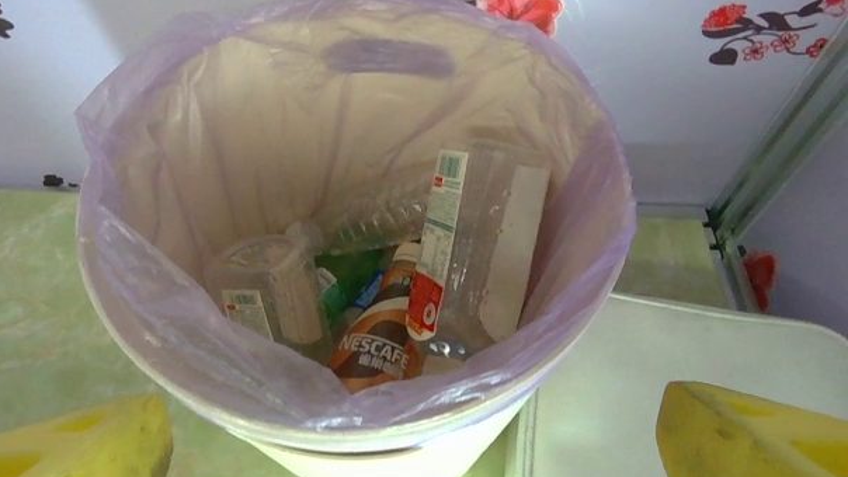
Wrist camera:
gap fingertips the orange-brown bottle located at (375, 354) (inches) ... 10
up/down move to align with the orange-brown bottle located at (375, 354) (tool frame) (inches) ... down by 6
